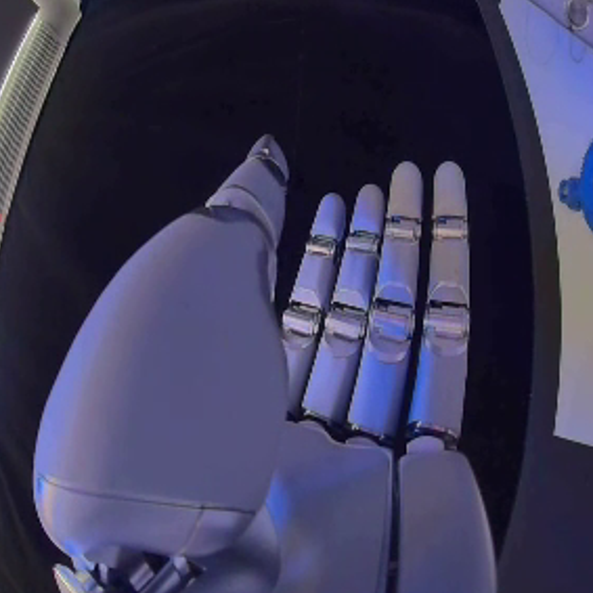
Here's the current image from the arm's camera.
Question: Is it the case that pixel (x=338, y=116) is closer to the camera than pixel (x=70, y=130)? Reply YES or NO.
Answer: YES

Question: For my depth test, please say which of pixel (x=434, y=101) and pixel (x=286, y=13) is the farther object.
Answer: Pixel (x=286, y=13), by depth.

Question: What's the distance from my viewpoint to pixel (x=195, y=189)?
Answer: Around 0.620 m.

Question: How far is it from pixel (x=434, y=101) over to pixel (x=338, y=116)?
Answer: About 0.221 m apart.

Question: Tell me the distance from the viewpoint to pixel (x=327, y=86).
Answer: Close to 0.589 m.

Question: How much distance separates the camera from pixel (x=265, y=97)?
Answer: 0.614 m or so.

